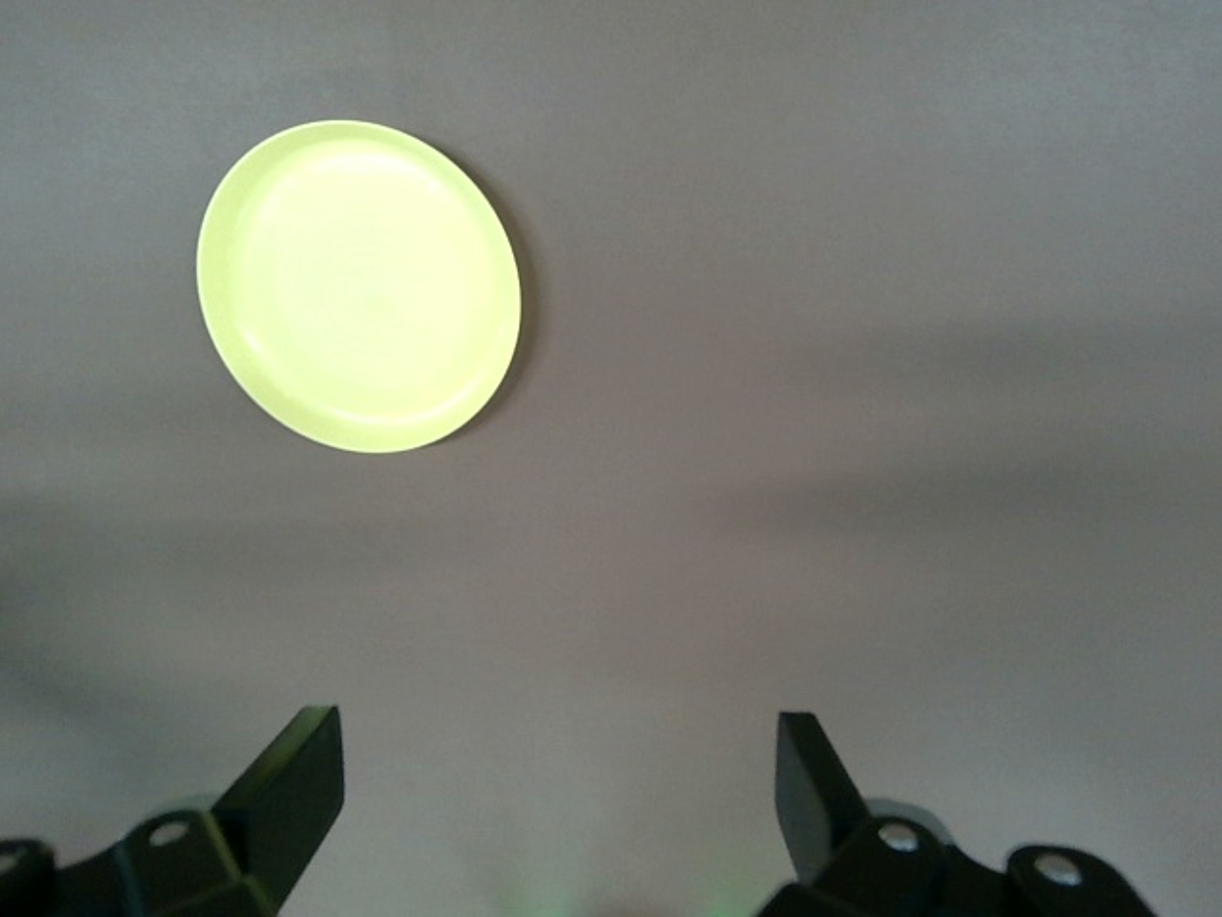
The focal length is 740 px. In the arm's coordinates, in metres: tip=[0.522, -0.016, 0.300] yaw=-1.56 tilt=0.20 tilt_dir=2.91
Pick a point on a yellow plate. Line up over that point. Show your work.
Yellow plate: at (358, 272)
Where the gripper would land: (616, 408)
Error right in the image: about -0.148 m
Error up in the image: about 0.084 m
Image right, in the arm's axes = (cos(yaw), sin(yaw)) = (cos(-1.56), sin(-1.56)) = (0.011, -1.000)
Image up, in the arm's axes = (-sin(yaw), cos(yaw)) = (1.000, 0.011)
Move = error right * image right + error up * image up = -0.148 * (0.011, -1.000) + 0.084 * (1.000, 0.011) = (0.082, 0.149) m
Target = tip + move = (0.522, -0.016) + (0.082, 0.149) = (0.604, 0.133) m
Length of the move = sqrt(0.082^2 + 0.149^2) = 0.170 m
Lined up to begin with (within 0.02 m)? 0.170 >= 0.02, so no
